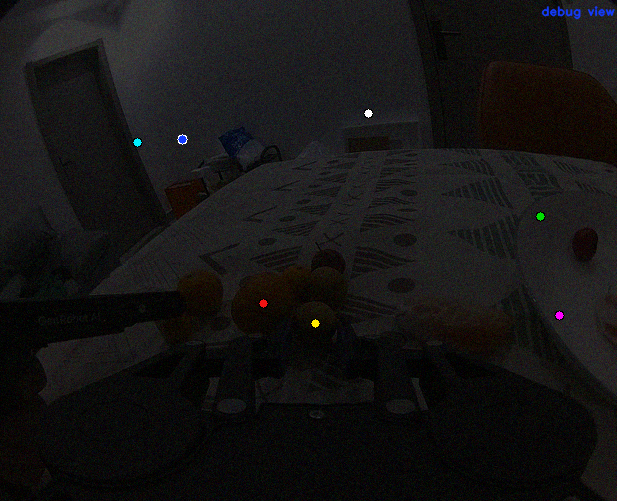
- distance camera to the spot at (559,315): 121 mm
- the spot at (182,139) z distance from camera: 2130 mm
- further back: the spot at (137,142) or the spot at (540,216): the spot at (137,142)
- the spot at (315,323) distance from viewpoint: 142 mm
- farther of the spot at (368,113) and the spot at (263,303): the spot at (368,113)
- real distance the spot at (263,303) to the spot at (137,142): 2819 mm
